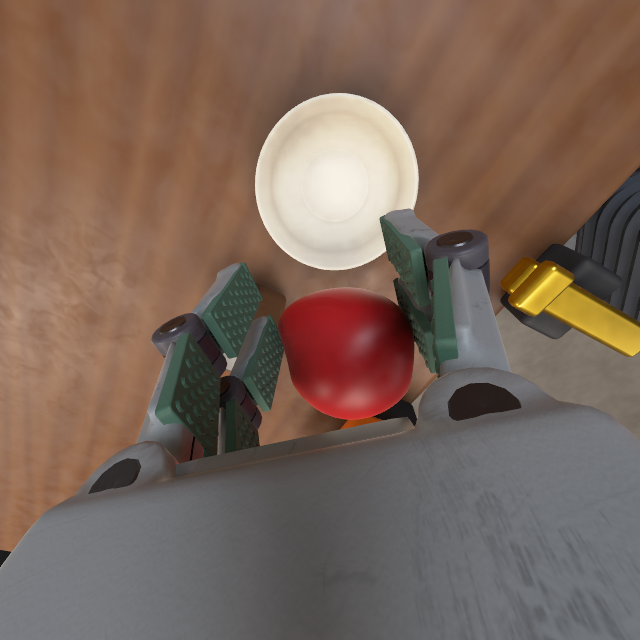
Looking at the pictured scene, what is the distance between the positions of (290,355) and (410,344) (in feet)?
0.166

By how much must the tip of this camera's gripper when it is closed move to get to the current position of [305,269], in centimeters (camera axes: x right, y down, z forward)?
(-2.1, -5.6, 23.7)

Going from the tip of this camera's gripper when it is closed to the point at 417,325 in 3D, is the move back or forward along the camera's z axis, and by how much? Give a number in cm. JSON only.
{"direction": "back", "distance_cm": 2.2}

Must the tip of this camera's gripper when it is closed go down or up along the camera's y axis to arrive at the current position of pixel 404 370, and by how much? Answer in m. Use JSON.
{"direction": "down", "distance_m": 0.027}

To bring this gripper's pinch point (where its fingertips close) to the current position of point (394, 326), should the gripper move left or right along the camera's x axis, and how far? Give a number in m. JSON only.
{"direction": "right", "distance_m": 0.026}

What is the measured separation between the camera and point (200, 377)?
0.081 meters

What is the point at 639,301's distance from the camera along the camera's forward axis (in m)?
0.726

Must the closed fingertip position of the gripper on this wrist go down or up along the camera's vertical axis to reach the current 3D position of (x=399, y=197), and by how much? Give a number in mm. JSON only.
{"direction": "up", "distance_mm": 115}

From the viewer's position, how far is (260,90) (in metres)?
0.272

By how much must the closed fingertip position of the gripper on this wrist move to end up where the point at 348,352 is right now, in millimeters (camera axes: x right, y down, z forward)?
(8, 19, -17)

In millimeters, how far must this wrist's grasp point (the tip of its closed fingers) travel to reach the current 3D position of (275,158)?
212

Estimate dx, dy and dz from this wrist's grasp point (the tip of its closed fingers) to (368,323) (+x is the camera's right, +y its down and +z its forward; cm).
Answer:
(1.5, 0.8, -1.7)

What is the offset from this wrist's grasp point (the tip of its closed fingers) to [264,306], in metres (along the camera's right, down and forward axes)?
(-0.067, -0.009, 0.208)

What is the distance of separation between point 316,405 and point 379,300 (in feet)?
0.169

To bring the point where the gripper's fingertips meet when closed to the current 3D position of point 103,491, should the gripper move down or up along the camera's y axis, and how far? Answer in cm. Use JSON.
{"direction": "down", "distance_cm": 3.3}

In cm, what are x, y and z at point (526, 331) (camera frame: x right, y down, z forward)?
(94.8, 5.3, 135.1)

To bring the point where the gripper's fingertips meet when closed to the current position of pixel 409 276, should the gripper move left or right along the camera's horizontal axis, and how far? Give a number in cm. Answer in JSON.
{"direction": "right", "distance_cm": 2.5}

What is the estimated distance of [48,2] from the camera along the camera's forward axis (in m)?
0.243

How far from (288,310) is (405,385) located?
0.200 feet

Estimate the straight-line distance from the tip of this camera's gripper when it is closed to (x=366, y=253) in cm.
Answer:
19.8
